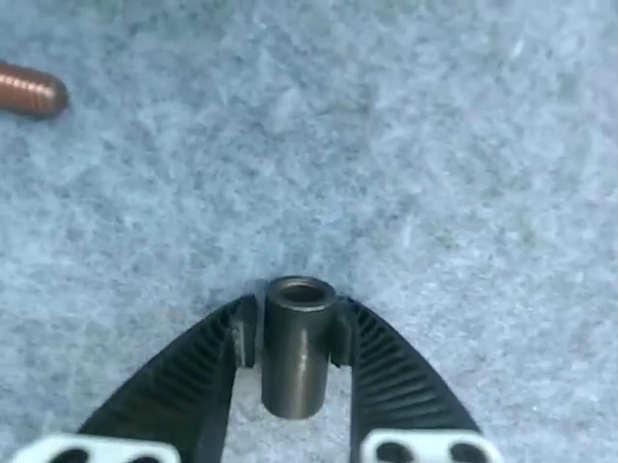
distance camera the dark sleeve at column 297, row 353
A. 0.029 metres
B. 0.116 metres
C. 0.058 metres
B
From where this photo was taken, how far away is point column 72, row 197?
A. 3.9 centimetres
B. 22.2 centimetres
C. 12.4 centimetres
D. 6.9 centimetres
C
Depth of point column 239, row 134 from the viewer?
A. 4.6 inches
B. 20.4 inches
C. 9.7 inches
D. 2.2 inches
A
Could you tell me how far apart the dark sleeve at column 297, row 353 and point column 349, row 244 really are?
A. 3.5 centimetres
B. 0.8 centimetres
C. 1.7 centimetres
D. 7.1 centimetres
A
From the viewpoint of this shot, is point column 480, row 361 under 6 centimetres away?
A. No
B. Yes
A
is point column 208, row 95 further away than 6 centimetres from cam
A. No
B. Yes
B
